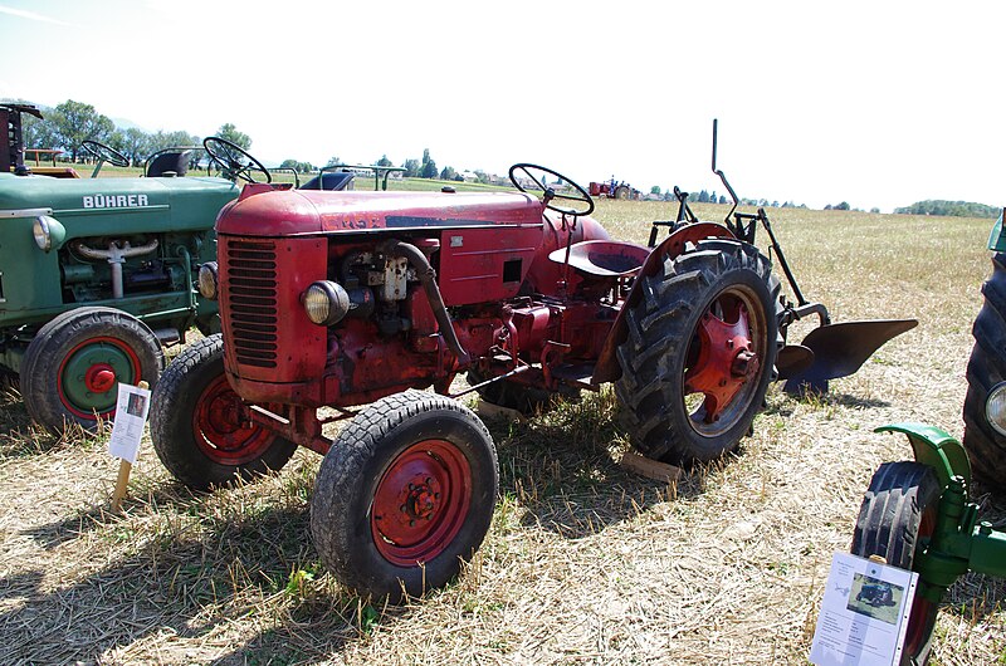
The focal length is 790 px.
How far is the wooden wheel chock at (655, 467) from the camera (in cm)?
415.6
